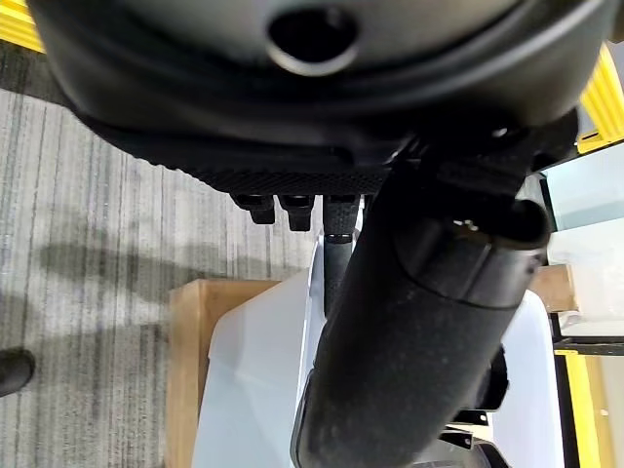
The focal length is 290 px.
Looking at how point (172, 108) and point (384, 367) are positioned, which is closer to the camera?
point (172, 108)

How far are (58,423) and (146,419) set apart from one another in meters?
0.11

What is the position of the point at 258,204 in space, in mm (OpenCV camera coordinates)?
(-30, -19, 132)

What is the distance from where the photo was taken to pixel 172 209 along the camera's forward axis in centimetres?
53.7

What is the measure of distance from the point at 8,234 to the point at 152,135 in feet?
1.78

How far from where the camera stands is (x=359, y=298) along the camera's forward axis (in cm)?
8.2

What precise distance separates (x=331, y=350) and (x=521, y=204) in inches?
2.60

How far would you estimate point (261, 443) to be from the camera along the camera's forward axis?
9.27 inches

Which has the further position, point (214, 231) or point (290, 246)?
point (290, 246)

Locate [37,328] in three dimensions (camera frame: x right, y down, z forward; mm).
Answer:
(-407, 115, 414)

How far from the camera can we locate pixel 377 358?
3.30 inches

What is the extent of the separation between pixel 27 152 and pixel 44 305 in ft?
0.75

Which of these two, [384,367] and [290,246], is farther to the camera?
[290,246]

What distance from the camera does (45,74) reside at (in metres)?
0.46

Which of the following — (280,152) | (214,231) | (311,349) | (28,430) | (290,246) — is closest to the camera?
(280,152)

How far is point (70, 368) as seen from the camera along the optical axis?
0.43 meters

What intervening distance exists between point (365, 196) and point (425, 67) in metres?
0.07

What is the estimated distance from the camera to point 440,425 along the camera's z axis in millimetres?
88

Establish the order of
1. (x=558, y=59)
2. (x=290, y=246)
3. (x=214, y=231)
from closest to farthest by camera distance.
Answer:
1. (x=558, y=59)
2. (x=214, y=231)
3. (x=290, y=246)

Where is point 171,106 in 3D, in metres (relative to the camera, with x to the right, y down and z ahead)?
(-0.029, -0.026, 0.055)

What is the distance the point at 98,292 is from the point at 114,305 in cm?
3.0

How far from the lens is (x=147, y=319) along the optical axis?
0.49m

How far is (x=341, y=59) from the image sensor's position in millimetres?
49
